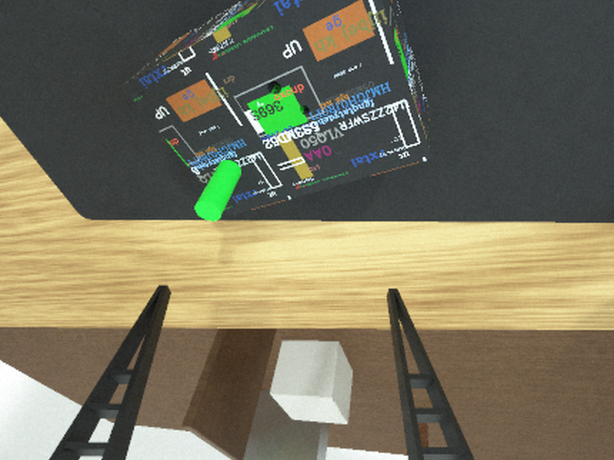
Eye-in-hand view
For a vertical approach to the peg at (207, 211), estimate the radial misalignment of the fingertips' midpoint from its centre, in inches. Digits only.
2
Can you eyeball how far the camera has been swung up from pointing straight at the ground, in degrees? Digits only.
47
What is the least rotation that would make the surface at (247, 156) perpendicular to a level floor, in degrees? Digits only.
90
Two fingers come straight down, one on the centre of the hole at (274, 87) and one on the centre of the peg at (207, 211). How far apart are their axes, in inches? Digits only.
2
